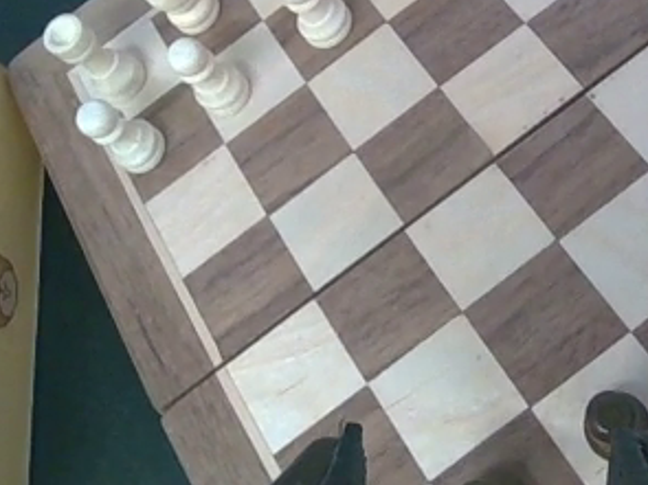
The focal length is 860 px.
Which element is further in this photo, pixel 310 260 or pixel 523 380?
pixel 310 260

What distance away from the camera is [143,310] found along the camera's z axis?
0.851 feet

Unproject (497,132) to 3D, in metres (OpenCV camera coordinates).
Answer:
(0.047, -0.030, 0.230)

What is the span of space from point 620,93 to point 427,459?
0.107 metres

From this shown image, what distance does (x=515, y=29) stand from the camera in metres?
0.237

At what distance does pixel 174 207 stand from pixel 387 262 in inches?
2.80

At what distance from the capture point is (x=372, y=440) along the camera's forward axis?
22.1cm

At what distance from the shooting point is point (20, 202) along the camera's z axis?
30.9 cm

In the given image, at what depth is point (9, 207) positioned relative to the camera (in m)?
0.304

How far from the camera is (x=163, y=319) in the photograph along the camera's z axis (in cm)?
25.6

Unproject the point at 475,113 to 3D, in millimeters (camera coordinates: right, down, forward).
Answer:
(42, -36, 235)

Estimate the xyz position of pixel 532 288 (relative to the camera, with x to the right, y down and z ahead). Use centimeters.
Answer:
(5.3, 1.2, 21.4)

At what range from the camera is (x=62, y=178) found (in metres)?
0.287

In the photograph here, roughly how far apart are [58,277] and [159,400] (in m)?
0.080

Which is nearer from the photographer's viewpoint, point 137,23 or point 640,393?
point 640,393

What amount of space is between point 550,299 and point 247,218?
9.2 centimetres

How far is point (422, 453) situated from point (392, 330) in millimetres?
32

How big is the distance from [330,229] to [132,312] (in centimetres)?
6.4

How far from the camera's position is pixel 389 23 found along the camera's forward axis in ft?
0.836

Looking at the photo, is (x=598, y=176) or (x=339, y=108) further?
(x=339, y=108)

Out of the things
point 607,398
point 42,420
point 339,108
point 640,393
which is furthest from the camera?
point 42,420

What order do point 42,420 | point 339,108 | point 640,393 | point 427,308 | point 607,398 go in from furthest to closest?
point 42,420, point 339,108, point 427,308, point 640,393, point 607,398

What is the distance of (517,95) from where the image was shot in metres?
0.231
